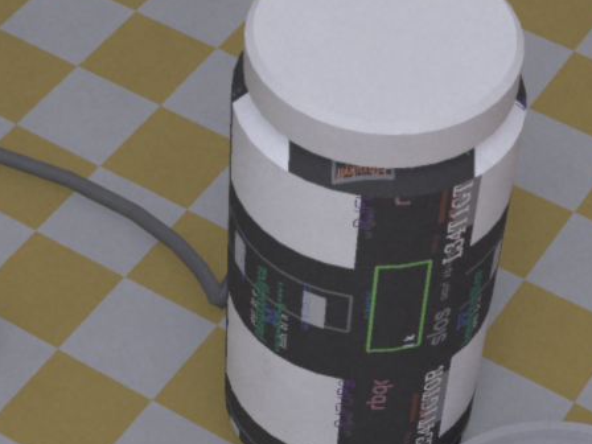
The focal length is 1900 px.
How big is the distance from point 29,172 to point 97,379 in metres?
0.09

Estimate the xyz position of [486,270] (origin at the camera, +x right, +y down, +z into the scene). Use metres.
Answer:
(0.049, 0.012, 0.494)

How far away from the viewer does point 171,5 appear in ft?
2.26

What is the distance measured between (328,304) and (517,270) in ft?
0.47

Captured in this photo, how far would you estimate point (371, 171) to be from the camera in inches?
17.68

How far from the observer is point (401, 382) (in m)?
0.50

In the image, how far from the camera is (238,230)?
49.1cm

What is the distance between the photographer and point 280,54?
17.79 inches

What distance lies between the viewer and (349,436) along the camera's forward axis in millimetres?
519

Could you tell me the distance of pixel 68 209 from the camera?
618mm

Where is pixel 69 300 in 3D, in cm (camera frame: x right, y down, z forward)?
(-7.1, 2.5, 59.2)

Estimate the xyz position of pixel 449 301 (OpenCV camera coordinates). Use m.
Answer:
(0.039, 0.020, 0.487)

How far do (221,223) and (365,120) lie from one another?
0.18 metres

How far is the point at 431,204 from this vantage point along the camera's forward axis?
45.4 cm

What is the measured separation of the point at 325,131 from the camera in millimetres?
442
